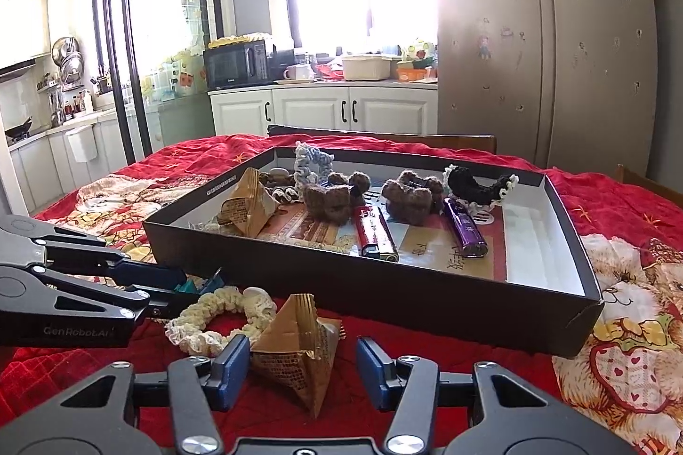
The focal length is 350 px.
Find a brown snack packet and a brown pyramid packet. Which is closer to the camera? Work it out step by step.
Brown snack packet: at (250, 206), depth: about 28.0 cm
Brown pyramid packet: at (294, 351), depth: about 13.3 cm
Comparison: 13.3 < 28.0
Answer: brown pyramid packet
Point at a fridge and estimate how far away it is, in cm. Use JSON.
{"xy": [548, 49], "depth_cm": 82.8}
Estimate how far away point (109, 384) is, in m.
0.074
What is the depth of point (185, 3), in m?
1.741
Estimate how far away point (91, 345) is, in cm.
14.5
